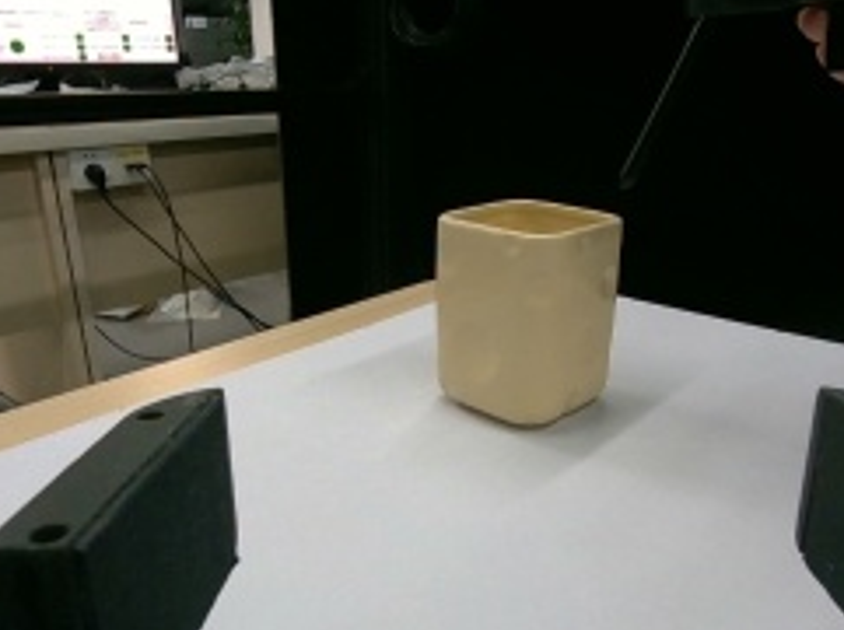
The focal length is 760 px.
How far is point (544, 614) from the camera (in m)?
0.283
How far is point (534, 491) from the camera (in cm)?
36.2
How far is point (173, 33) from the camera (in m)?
1.692
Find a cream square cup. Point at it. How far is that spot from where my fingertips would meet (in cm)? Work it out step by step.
Where the fingertips would meet: pixel (522, 428), depth ≈ 11.4 cm
Cream square cup: pixel (527, 250), depth ≈ 37.9 cm
Ahead = object depth - fingertip depth = 37.9 - 11.4 = 26.5 cm
Right of the fingertips ≈ 2.5 cm
Down from the fingertips ≈ -7.1 cm
Distance = √(ahead² + right² + down²) = √(26.5² + 2.5² + (-7.1)²) = 27.5 cm
